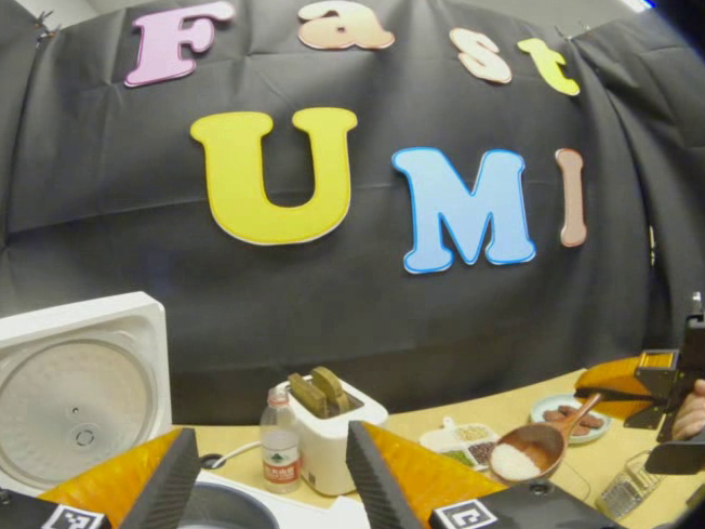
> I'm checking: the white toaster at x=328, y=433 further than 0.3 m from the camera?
Yes
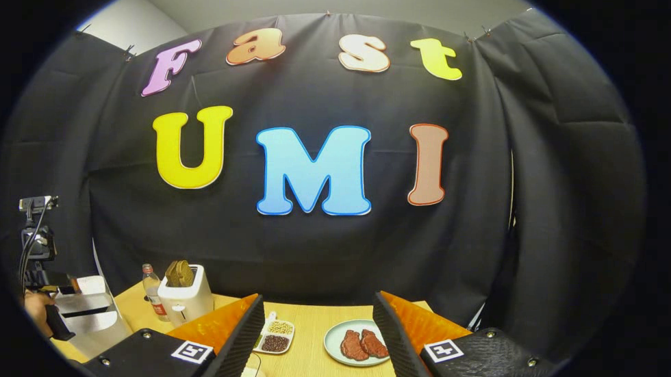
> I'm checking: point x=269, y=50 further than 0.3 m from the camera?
Yes
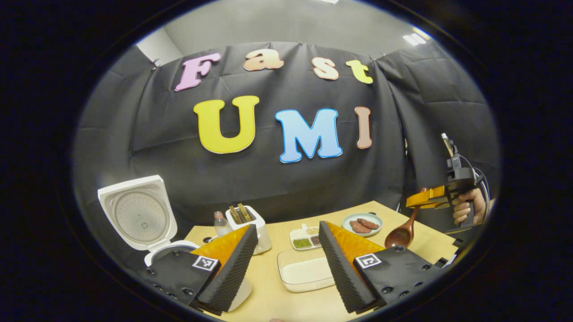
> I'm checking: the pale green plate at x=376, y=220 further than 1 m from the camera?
No
